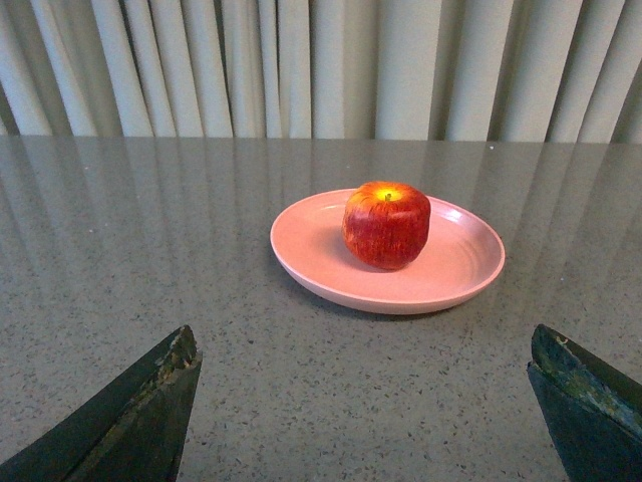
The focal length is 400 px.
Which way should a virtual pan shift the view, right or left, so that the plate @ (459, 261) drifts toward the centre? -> Right
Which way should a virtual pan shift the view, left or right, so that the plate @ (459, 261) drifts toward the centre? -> Right
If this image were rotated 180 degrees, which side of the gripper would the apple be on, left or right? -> Left
